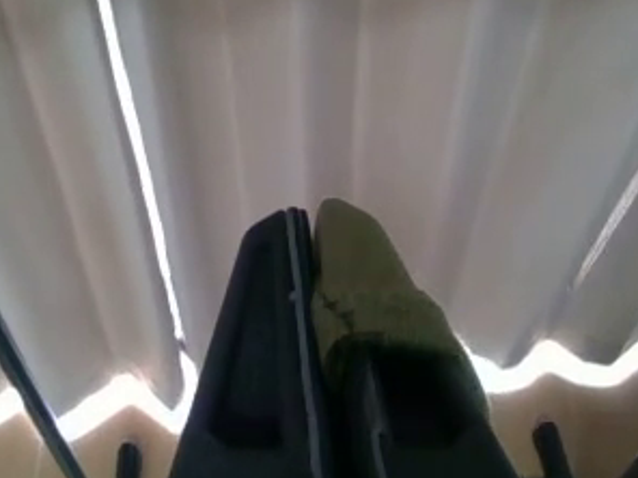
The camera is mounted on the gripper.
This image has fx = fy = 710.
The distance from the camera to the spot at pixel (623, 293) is 112.0 cm.
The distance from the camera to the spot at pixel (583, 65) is 79.9 cm.
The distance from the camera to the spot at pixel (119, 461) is 114.6 cm.
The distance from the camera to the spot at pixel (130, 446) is 116.7 cm.
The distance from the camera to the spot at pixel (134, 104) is 77.5 cm.
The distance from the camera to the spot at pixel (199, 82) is 76.3 cm.
